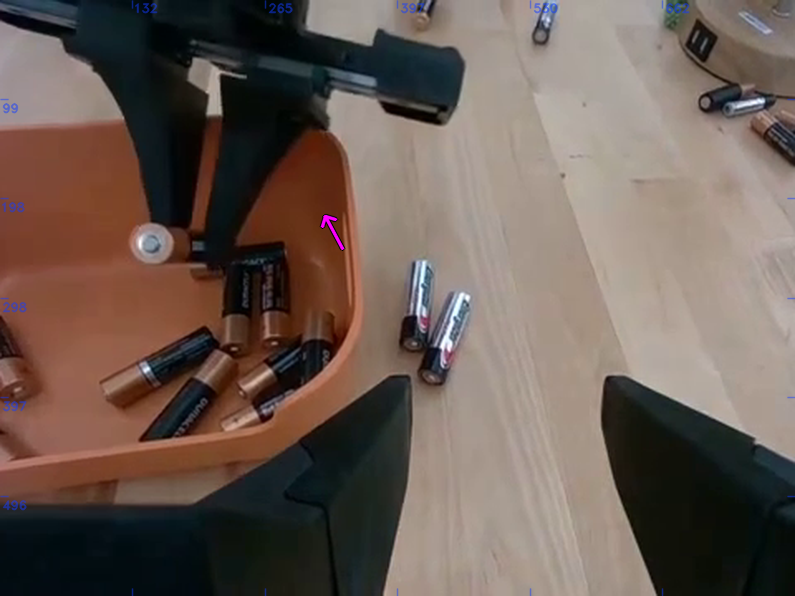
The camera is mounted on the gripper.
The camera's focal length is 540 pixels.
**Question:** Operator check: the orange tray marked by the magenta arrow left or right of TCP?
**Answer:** Left

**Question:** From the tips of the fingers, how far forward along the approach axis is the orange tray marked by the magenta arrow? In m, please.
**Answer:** 0.166 m

